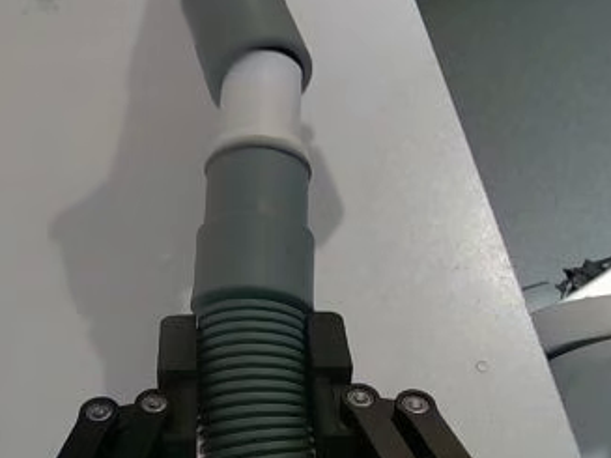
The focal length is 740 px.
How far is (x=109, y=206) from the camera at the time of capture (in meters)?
0.336

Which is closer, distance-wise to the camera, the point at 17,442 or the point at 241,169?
the point at 241,169

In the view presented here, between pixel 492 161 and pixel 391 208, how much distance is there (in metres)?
0.921

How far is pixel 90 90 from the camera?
36.8 cm

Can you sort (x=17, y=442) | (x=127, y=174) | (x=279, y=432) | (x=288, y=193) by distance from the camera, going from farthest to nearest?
(x=127, y=174)
(x=17, y=442)
(x=288, y=193)
(x=279, y=432)

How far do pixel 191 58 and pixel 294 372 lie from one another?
25.1 centimetres

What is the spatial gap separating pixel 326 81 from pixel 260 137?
18.6 centimetres

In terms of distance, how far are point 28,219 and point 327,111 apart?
0.499ft

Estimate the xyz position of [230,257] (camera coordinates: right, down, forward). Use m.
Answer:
(-0.018, 0.007, 0.176)

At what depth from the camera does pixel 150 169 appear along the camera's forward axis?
0.346 metres

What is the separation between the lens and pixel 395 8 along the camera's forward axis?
394 mm

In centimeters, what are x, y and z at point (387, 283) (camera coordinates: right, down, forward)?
(3.5, 2.4, 32.6)

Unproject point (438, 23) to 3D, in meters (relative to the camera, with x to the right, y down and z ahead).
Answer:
(0.234, -0.367, 1.363)

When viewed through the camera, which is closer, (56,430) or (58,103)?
(56,430)

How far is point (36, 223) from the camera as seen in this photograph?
33.1cm

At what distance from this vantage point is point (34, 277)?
0.318 meters

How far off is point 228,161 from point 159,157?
0.543ft

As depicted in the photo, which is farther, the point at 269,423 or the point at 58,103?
the point at 58,103

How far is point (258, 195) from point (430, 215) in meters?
0.169

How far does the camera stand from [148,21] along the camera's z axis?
0.390m

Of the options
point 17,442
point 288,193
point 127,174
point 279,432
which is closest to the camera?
point 279,432

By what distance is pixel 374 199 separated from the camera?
343 millimetres

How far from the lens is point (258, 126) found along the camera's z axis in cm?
19.6
